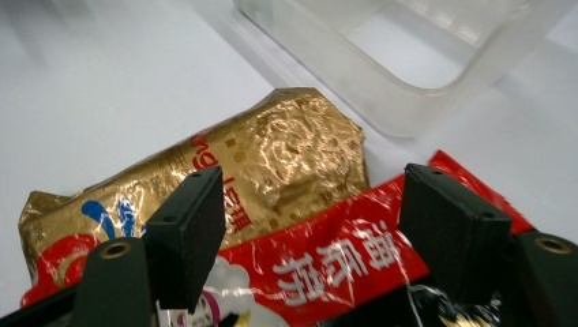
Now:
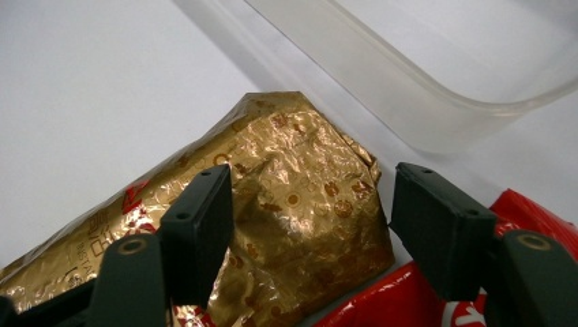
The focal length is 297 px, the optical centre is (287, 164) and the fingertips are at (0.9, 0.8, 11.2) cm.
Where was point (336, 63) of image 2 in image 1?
[335, 78]
